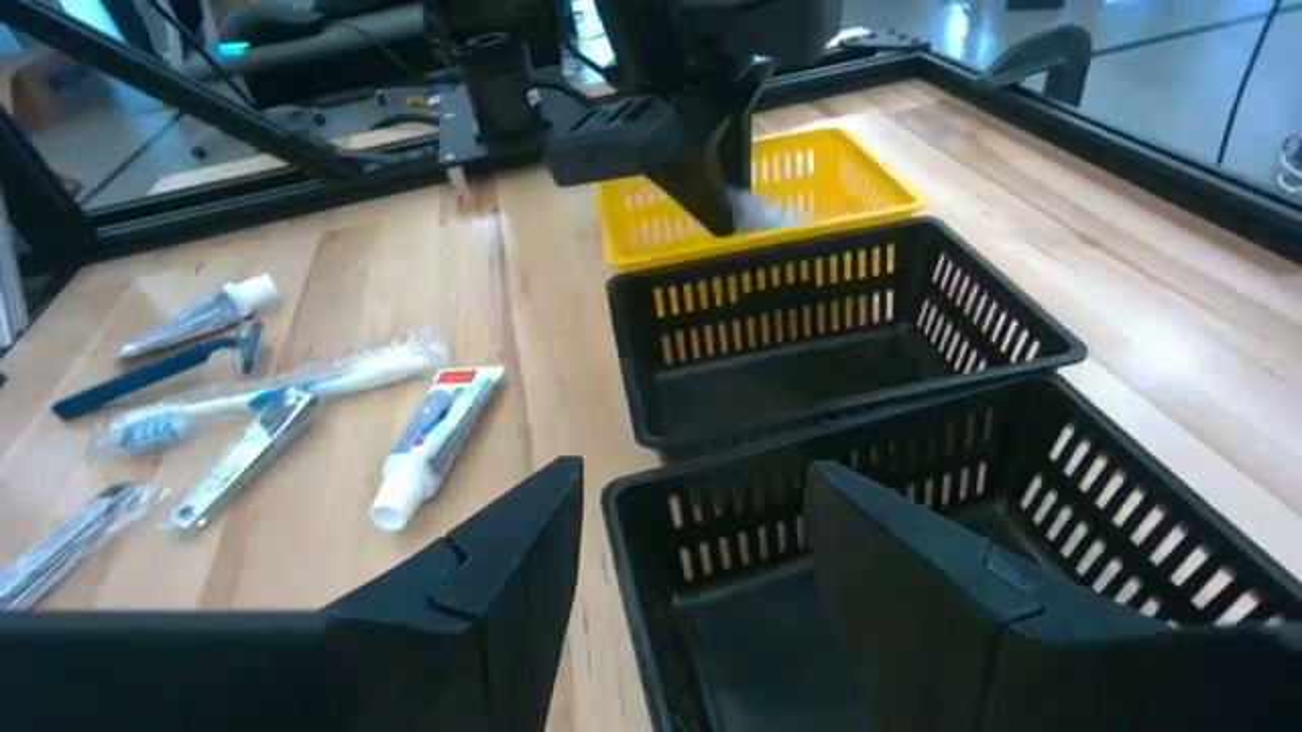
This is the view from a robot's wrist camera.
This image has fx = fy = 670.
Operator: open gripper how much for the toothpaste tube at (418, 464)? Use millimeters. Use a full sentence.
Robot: The breadth of the toothpaste tube at (418, 464) is about 25 mm.
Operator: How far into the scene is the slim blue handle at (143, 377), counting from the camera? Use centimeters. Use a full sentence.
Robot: The slim blue handle at (143, 377) has a depth from the camera of 37.2 cm.
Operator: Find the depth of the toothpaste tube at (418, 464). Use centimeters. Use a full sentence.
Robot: The toothpaste tube at (418, 464) lies at roughly 27.4 cm from the camera.
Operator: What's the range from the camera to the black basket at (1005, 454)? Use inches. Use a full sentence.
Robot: The black basket at (1005, 454) lies at roughly 9.0 in from the camera.
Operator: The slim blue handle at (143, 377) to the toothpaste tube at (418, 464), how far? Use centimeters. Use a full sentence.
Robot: In the real scene, the slim blue handle at (143, 377) and the toothpaste tube at (418, 464) are separated by 21.7 cm, point to point.
